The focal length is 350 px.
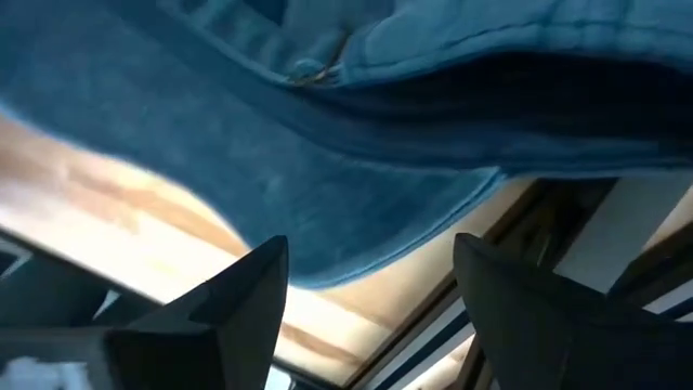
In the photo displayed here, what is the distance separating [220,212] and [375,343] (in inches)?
5.10

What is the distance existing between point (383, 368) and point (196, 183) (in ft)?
0.532

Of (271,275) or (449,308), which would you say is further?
(449,308)

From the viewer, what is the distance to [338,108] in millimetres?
133

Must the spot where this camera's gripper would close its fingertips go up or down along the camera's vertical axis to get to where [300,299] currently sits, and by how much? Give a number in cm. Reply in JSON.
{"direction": "down", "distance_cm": 4.9}

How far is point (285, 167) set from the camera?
0.515 ft

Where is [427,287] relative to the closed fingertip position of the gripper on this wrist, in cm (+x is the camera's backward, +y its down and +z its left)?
(-7.7, 3.1, -3.3)

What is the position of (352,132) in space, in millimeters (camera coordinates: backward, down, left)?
(-133, -23, -3)

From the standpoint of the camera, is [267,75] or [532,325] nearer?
[532,325]

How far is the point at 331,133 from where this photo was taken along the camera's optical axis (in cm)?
13.6

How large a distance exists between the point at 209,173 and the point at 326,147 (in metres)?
0.071

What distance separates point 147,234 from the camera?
230 millimetres

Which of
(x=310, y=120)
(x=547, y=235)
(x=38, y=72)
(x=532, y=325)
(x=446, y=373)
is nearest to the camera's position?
(x=532, y=325)

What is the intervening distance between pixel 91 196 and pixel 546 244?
251 millimetres

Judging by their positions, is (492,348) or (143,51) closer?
(492,348)

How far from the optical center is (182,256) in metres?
0.234

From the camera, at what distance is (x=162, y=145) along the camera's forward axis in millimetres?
175

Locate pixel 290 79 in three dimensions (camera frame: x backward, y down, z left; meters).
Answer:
(-0.132, -0.043, 0.020)

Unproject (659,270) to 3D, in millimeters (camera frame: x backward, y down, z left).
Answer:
(-132, 29, -119)

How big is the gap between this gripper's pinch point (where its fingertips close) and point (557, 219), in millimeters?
61

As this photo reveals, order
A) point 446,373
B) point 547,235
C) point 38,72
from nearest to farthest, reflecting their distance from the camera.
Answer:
point 547,235 → point 38,72 → point 446,373

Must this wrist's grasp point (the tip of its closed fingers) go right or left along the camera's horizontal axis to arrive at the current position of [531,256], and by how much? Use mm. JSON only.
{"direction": "right", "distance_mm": 53}

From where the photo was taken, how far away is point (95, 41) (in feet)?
0.505

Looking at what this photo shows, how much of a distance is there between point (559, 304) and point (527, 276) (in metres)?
0.012

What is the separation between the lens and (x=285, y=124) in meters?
0.144

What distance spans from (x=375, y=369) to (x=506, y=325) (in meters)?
0.175

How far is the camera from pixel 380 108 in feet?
0.417
